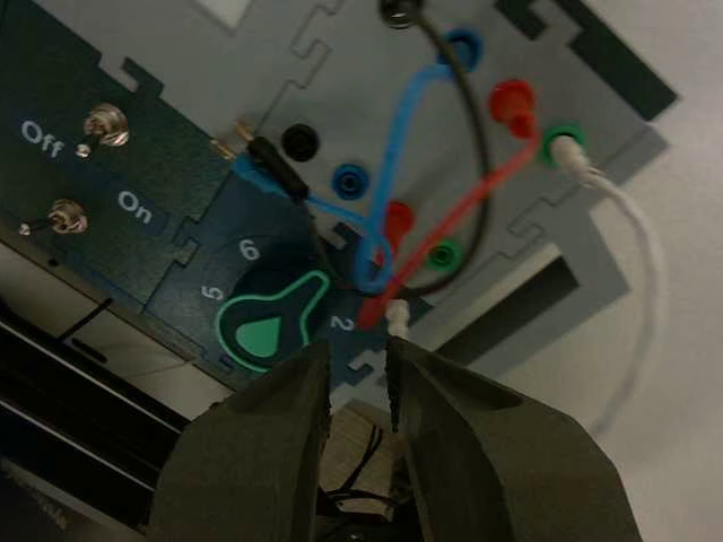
Point to a black plug, then give the depth in m. -> (268, 165), 0.161 m
